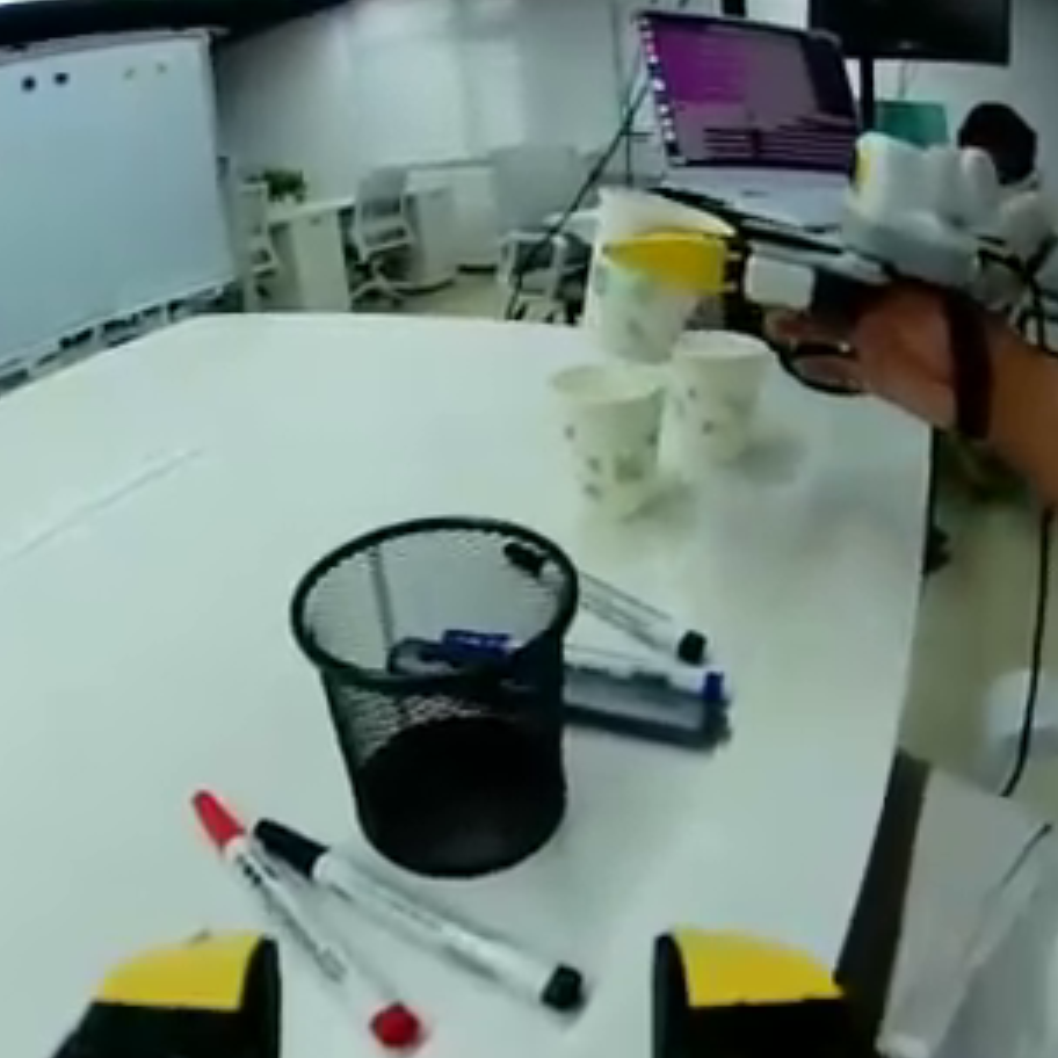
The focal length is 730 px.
<question>Someone wants to drag the pen holder at x=450, y=746 to the whiteboard at x=64, y=165. Do they drag it right or left in the picture?</question>
<answer>left</answer>
<question>At a 150 mm opening, is the pen holder at x=450, y=746 too wide for the gripper fingers? Answer yes or no.</question>
<answer>no</answer>
<question>To put the whiteboard at x=64, y=165 where the red-capped marker at x=395, y=1024 is, should it go right or left in the photo?</question>
<answer>right</answer>
